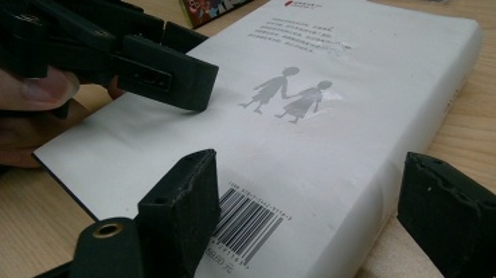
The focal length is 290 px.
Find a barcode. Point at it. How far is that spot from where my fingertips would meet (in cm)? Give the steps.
Where the fingertips would meet: pixel (307, 178), depth ~ 11.2 cm
Barcode: pixel (248, 224), depth ~ 8.9 cm
Forward = object depth - fingertip depth = 8.9 - 11.2 = -2.3 cm
Right of the fingertips ~ -2.0 cm
Down from the fingertips ~ 1.3 cm
Distance = sqrt(forward**2 + right**2 + down**2) = sqrt((-2.3)**2 + (-2.0)**2 + 1.3**2) = 3.3 cm
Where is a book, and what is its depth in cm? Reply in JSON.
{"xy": [339, 82], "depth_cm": 14.2}
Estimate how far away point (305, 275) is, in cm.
7.8
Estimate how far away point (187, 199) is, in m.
0.07
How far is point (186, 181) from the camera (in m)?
0.07
